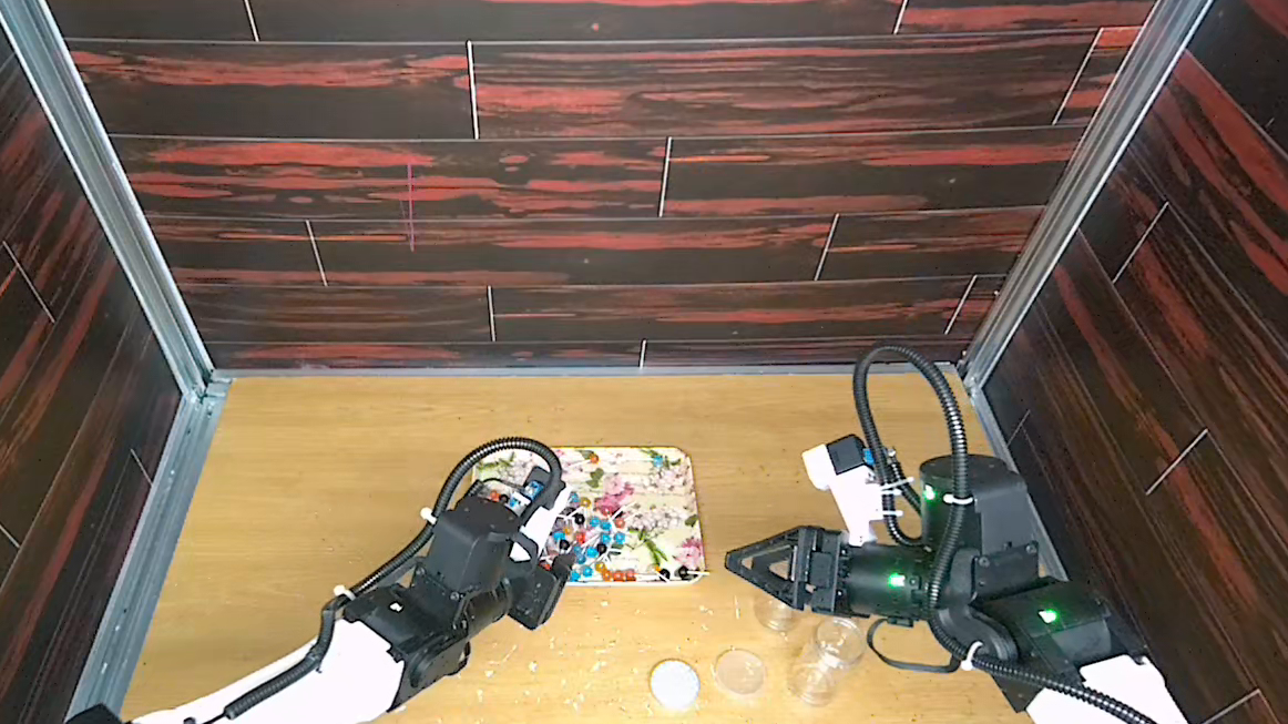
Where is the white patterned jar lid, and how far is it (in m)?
(675, 686), 0.907 m
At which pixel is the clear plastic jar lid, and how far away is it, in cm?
(739, 673), 92.6 cm
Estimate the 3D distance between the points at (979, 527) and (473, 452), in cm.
35.8
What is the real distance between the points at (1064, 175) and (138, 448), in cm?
124.1
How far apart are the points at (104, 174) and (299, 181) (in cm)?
22.4
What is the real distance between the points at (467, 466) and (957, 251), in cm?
81.4
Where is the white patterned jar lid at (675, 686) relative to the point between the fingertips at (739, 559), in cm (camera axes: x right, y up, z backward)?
-2.8, -16.7, -18.4
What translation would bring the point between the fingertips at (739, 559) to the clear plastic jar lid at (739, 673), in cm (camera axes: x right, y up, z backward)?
4.8, -15.7, -20.3
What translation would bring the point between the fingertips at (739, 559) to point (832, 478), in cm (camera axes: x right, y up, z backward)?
6.3, 7.4, 5.8
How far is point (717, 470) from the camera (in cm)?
110.6
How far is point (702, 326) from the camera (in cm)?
117.7
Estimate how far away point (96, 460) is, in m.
1.002
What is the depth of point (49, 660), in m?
0.909
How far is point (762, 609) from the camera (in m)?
0.977
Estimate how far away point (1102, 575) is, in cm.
98.1
